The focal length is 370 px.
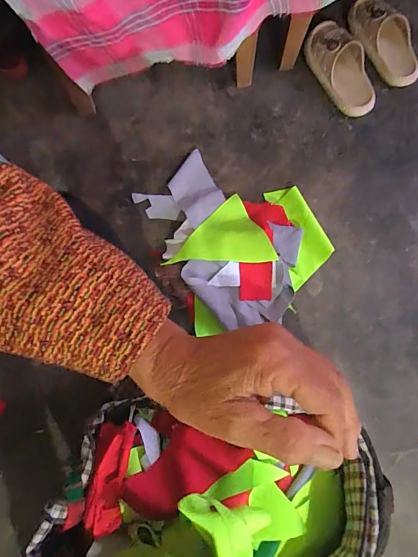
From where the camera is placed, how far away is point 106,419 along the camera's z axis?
54.9cm

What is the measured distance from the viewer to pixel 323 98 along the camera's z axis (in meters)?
0.812

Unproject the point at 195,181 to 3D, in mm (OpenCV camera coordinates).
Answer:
(-29, -205, 780)

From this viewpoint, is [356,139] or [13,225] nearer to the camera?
[13,225]

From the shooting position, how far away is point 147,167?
79.0cm

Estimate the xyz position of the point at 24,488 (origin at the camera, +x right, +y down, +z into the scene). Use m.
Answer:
(-0.346, 0.394, 0.692)

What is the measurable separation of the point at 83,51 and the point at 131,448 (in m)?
0.647

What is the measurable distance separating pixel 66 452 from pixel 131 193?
0.519 metres

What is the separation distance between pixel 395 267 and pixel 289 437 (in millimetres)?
655

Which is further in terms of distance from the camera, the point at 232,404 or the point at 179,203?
the point at 179,203

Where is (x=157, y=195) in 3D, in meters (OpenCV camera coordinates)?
(-0.109, -0.175, 0.778)

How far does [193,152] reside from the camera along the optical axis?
2.570 ft

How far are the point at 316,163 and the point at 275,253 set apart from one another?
0.250 meters

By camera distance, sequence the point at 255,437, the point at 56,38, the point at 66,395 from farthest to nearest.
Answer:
1. the point at 66,395
2. the point at 56,38
3. the point at 255,437

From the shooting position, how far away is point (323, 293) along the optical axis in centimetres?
74.7

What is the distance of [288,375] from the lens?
19.2cm

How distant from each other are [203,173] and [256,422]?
0.662 metres

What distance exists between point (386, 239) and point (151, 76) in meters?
0.611

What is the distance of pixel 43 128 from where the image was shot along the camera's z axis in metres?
0.852

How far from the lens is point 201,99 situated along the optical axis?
82.7 centimetres

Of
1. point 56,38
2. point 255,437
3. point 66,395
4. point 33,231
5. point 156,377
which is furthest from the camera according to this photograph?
point 66,395

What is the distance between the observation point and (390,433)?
68.4 centimetres

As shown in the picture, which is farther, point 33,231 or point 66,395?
point 66,395
